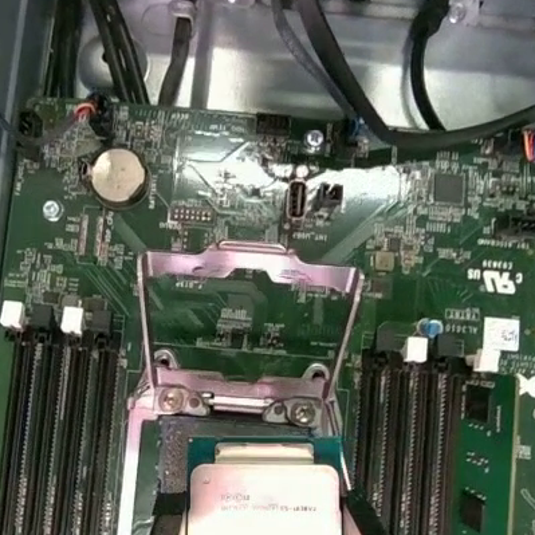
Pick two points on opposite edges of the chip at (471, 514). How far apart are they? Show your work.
Physical span ≈ 1.1 cm
Edge pixels: (470, 528), (473, 494)
Span in pixels = √((473 - 470)² + (528 - 494)²) = 34 px
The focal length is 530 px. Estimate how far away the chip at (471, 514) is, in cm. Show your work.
Distance from the camera = focal length · physical span / span in pixels = 530 · 1.1 / 34 = 17.1 cm
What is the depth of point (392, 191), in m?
0.199
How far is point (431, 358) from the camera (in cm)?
18.5
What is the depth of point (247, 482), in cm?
15.0
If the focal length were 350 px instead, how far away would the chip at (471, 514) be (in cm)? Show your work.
Distance from the camera = focal length · physical span / span in pixels = 350 · 1.1 / 34 = 11.3 cm
